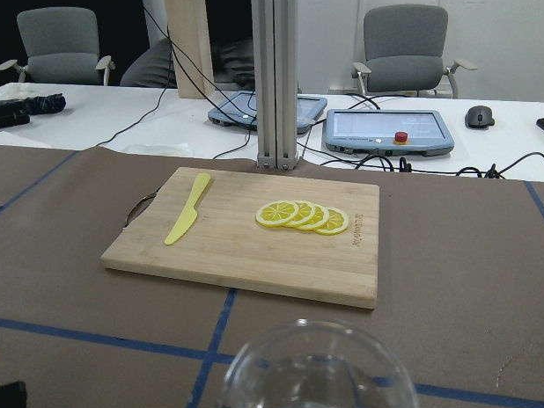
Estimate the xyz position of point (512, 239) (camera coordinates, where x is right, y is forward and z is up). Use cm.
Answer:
(31.5, 53.0, -4.7)

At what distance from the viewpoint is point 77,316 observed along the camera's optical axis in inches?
17.40

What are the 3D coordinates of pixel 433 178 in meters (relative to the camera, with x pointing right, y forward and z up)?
(0.264, 0.666, 0.043)

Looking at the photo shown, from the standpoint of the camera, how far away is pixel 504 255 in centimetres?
50.6

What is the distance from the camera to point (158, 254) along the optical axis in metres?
0.498

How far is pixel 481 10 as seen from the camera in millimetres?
2181

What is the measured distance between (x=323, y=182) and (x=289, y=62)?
18.5 centimetres

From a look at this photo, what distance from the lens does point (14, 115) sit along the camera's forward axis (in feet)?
3.821

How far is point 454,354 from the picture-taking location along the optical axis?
0.389 m

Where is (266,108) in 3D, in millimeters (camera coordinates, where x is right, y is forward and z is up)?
(-9, 638, 150)

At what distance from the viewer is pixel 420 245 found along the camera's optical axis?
52.5 centimetres

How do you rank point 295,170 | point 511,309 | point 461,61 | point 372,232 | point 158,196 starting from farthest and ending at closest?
point 461,61, point 295,170, point 158,196, point 372,232, point 511,309

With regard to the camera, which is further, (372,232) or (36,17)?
(36,17)

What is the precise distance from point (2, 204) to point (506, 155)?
40.21 inches

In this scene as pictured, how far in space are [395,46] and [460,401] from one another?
212.4cm

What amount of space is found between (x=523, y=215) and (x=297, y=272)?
349 millimetres

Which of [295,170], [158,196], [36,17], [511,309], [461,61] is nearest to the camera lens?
[511,309]

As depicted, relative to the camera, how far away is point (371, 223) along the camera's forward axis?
53.9 centimetres

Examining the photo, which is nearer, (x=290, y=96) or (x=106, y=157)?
(x=290, y=96)

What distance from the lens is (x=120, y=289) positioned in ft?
1.557

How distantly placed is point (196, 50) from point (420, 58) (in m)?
1.398

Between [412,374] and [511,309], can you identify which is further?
[511,309]
